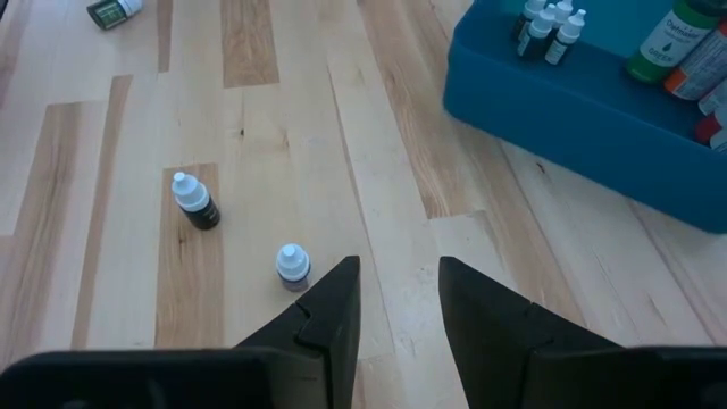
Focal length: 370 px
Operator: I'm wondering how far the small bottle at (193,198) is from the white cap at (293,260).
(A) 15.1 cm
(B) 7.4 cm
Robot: (B) 7.4 cm
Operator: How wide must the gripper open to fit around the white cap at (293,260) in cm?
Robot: 1.8 cm.
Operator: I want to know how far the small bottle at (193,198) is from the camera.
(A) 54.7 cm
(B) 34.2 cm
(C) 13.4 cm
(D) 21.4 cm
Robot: (D) 21.4 cm
